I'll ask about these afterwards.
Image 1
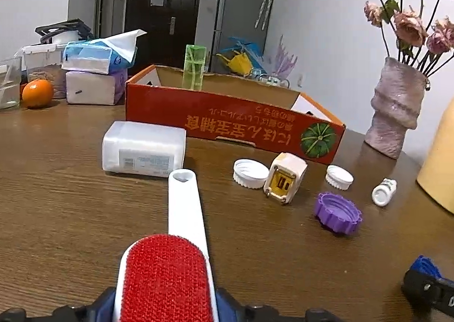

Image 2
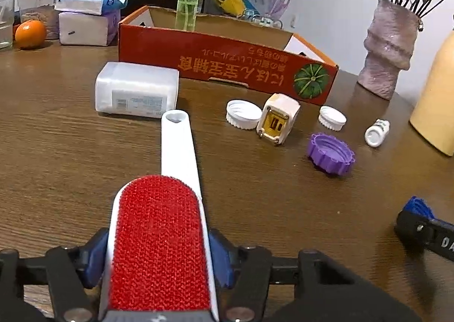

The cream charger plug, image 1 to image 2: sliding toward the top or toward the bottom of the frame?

Toward the top.

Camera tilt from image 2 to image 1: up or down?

Up.

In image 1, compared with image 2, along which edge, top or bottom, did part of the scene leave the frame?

Bottom.

